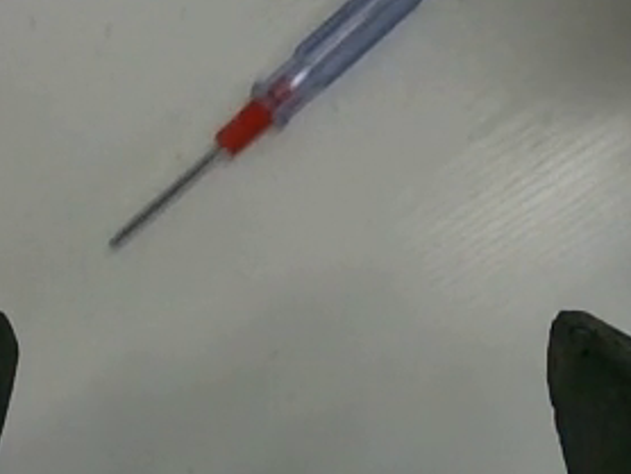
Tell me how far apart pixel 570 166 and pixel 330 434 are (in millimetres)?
143

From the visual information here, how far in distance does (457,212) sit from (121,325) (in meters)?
0.145

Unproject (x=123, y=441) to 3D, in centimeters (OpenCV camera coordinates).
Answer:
(-7.9, 8.4, 36.6)

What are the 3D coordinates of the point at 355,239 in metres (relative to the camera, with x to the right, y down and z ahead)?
(0.016, 0.001, 0.358)

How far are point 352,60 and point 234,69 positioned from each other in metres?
0.049

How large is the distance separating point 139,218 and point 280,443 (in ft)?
0.354

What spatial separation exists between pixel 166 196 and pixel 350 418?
0.117 m

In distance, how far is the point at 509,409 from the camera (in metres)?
0.350

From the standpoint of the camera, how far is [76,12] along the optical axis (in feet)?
1.226

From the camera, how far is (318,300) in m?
0.359

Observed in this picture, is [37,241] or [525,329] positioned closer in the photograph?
[525,329]

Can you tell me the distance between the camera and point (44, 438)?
0.370m

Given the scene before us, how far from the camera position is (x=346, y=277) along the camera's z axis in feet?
1.175

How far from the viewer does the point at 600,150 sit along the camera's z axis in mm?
348

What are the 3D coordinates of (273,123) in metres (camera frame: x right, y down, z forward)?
(-0.017, -0.045, 0.356)

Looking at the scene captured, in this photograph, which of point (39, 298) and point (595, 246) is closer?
point (595, 246)

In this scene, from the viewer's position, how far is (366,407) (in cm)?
35.6

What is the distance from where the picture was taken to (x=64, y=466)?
369 millimetres

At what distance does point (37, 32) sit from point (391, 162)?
0.526 ft

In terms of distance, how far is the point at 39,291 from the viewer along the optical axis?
14.64 inches
